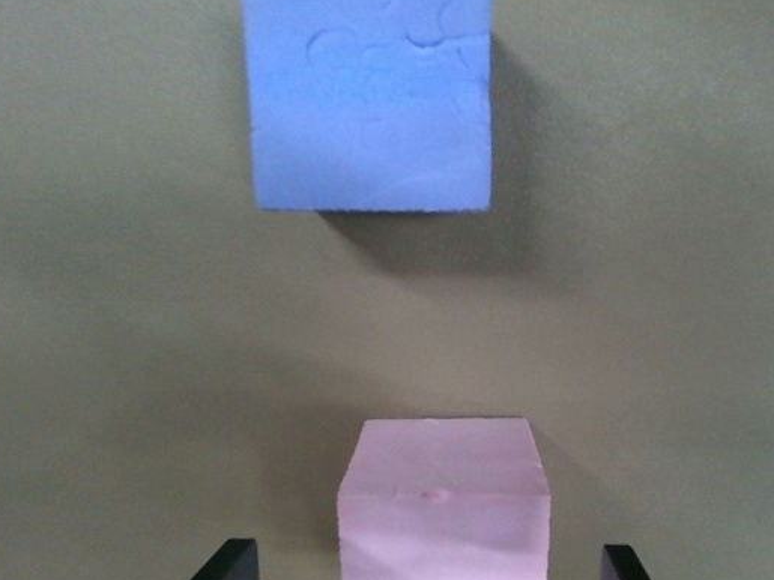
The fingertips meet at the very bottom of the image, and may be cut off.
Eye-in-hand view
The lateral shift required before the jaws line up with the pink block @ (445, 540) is 4 mm right.
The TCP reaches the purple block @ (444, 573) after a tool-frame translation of 4 mm right, 2 mm up and 3 mm back.
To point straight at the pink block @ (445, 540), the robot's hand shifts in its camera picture up.
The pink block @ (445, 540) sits 158 mm from the camera.
